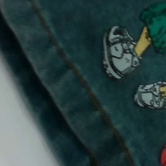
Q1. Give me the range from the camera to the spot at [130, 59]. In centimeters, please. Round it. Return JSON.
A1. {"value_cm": 21}

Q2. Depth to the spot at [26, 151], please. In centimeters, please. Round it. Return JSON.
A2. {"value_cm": 18}

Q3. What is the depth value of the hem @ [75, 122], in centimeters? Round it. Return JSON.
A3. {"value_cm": 19}

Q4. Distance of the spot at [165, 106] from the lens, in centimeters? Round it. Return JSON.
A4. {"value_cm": 21}

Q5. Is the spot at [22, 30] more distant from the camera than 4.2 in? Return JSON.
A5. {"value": true}

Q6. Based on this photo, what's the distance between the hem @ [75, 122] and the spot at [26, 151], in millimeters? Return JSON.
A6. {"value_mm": 26}

